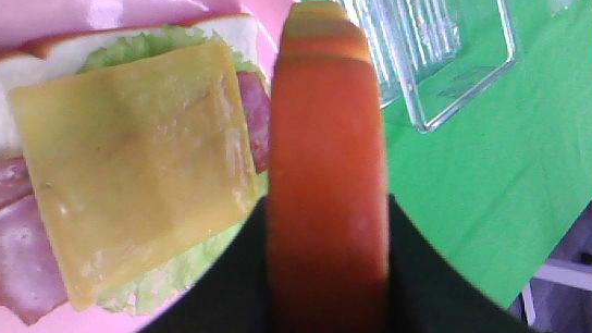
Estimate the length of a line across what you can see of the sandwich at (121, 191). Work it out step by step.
True size ≈ 11.1 cm
Edge pixels: (108, 31), (131, 313)
Size in pixels = √((131 - 108)² + (313 - 31)²) = 283 px
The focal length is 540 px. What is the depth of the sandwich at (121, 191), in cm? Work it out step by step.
Distance from the camera = focal length × true size / size in pixels = 540 × 11.1 / 283 = 21.2 cm
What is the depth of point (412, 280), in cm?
8.3
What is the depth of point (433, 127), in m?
0.316
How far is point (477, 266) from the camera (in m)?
0.443
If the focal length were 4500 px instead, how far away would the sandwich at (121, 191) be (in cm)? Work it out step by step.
Distance from the camera = focal length × true size / size in pixels = 4500 × 11.1 / 283 = 176.5 cm
